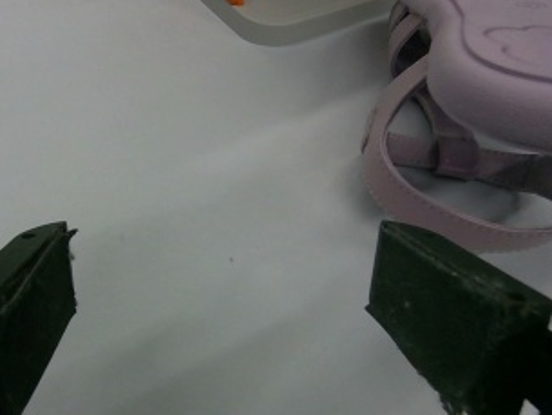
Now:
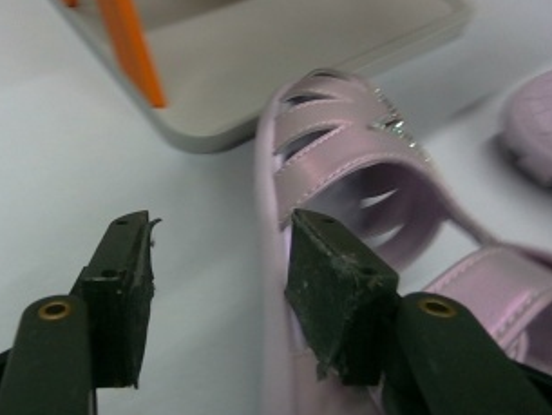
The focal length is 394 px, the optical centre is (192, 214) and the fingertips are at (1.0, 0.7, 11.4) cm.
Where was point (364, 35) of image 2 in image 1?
out of view
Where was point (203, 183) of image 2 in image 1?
[286, 79]
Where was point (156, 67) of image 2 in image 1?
out of view
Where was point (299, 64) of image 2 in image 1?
out of view
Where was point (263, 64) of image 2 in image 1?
out of view
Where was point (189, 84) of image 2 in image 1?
out of view
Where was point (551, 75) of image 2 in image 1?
out of view
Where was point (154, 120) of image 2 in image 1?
[231, 16]
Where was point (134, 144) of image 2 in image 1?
[208, 50]
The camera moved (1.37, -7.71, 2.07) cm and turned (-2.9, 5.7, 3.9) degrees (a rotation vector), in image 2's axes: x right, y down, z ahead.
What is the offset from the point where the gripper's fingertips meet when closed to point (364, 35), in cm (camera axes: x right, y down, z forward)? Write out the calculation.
Match in image 1: out of view, so can't triangulate
Depth ≈ 25.0 cm
Right of the camera ≈ 11.1 cm
Down from the camera ≈ -11.4 cm
Offset = (right, down, depth) - fingertips = (11.1, -11.4, 25.0) - (1.0, 0.7, 11.4) = (10.1, -12.1, 13.6) cm
Between the fingers? no
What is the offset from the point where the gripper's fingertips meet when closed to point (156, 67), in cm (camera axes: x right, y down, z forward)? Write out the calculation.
Match in image 1: out of view, so can't triangulate
Depth ≈ 22.4 cm
Right of the camera = (x - centre x) · depth / focal length = (156 - 192) · 22.4 / 394 = -2.0 cm
Down from the camera = (y - centre y) · depth / focal length = (67 - 214) · 22.4 / 394 = -8.4 cm
Offset = (right, down, depth) - fingertips = (-2.0, -8.4, 22.4) - (1.0, 0.7, 11.4) = (-3.0, -9.1, 11.0) cm
Between the fingers? no
